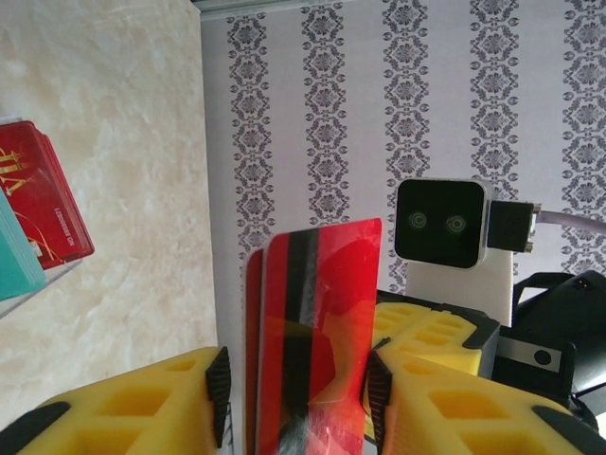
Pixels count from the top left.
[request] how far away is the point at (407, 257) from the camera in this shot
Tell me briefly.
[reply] Depth: 19.0 cm.
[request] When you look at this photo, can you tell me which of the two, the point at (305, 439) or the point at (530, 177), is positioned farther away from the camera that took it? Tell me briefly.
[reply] Probably the point at (530, 177).
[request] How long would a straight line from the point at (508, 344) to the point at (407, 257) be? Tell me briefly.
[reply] Around 5.9 cm, point to point.
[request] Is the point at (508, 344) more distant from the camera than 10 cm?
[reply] Yes
